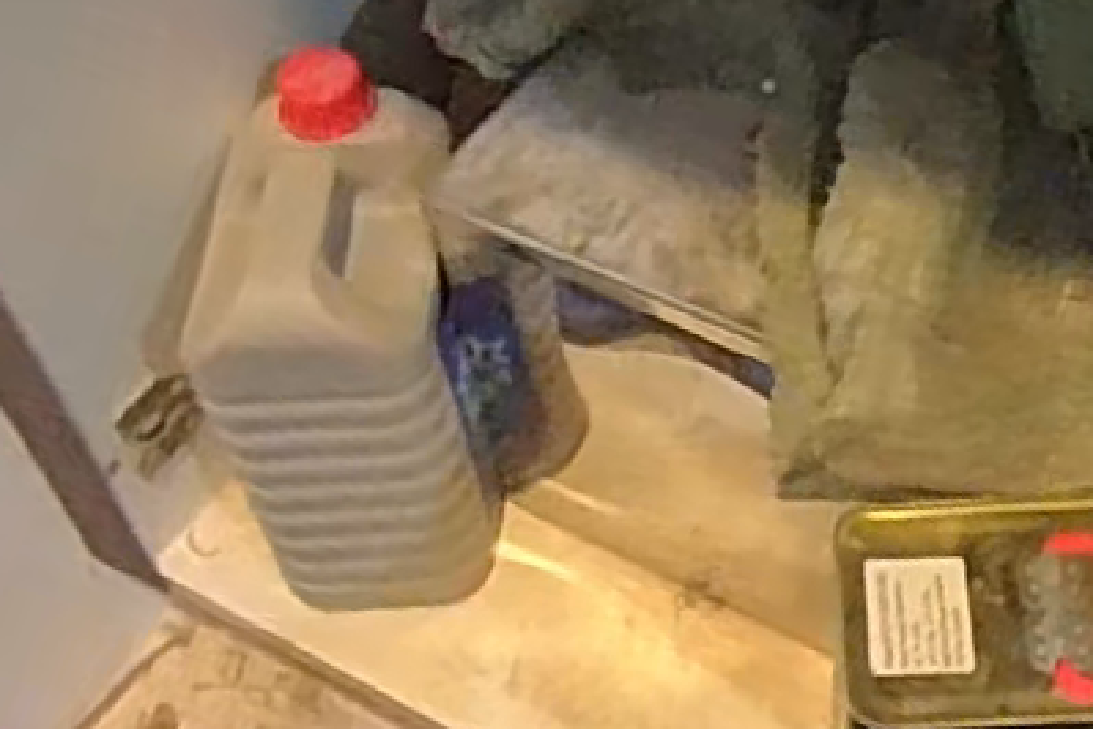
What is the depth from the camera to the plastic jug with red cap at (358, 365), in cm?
79.9
